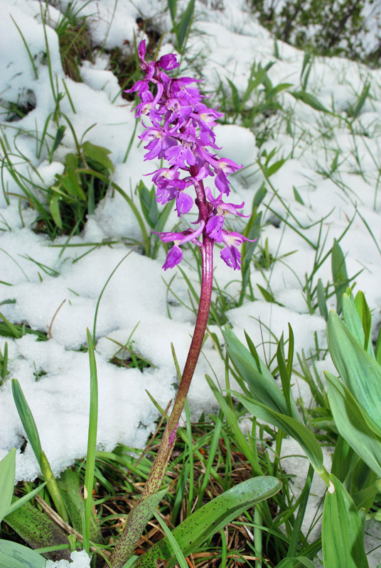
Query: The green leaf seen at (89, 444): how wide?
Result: 4 millimeters wide.
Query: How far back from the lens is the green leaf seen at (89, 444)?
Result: It's 246 millimeters away.
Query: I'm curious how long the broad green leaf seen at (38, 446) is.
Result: close to 62 millimeters
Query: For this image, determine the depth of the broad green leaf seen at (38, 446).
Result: 248 millimeters, roughly.
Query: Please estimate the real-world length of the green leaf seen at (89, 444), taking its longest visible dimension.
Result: Around 92 millimeters long.
